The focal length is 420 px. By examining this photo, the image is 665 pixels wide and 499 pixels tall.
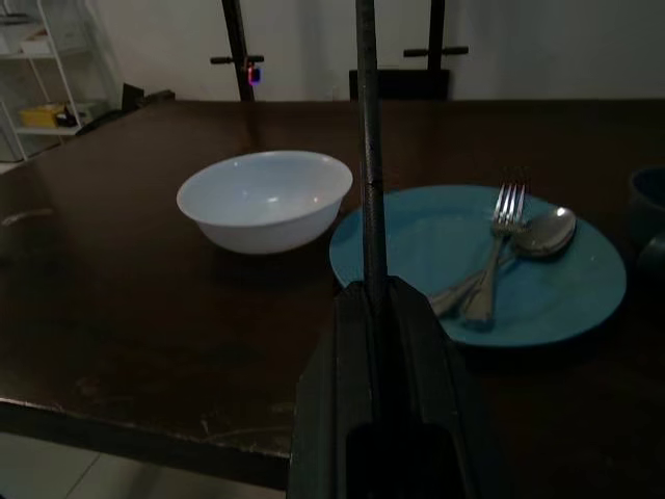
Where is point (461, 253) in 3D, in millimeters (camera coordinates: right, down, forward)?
(95, 7, 307)

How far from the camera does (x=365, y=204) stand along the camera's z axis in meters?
0.104

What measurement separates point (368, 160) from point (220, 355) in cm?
18.2

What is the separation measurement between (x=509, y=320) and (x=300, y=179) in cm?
22.4

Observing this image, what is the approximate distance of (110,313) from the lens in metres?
0.287

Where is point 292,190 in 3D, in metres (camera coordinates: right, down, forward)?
(-0.036, -0.049, 0.392)

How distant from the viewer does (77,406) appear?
0.221 metres

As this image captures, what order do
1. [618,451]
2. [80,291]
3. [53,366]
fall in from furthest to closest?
[80,291]
[53,366]
[618,451]

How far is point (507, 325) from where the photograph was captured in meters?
0.239

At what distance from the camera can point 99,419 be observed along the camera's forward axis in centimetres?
21.6

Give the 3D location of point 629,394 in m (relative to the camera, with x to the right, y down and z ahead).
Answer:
(0.144, 0.073, 0.203)

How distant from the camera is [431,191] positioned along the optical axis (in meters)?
0.374

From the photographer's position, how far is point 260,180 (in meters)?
0.398

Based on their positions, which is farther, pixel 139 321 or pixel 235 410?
pixel 139 321

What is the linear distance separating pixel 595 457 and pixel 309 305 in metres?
0.169

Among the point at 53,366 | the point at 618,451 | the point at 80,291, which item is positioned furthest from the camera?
the point at 80,291

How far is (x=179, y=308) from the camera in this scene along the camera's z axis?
0.941 feet

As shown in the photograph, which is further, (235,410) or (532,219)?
(532,219)

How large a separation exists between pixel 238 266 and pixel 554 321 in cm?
21.7

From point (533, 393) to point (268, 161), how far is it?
293 mm

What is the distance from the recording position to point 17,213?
0.444 m

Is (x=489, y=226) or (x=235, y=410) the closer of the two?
(x=235, y=410)

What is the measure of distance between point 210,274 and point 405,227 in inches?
6.23
